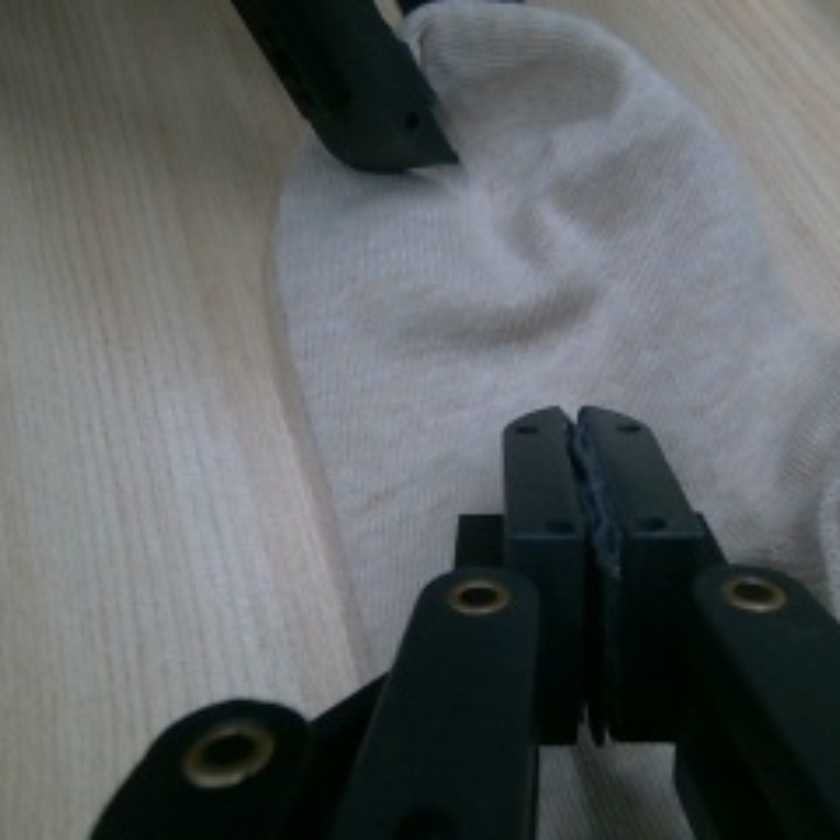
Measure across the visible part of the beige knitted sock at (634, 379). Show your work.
Actual size ≈ 7.8 cm
Endpoints: (323, 458), (825, 332)
Size in the image = √((825 − 323)² + (458 − 332)²) = 518 px
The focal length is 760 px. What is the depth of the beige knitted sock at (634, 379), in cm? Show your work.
Distance from the camera = focal length × actual size ÷ size in the image = 760 × 7.8 ÷ 518 = 11.4 cm
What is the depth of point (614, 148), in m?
0.115
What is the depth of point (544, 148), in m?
0.123
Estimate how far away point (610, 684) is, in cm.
7.2
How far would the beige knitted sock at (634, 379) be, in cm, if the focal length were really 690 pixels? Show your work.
Distance from the camera = focal length × actual size ÷ size in the image = 690 × 7.8 ÷ 518 = 10.4 cm
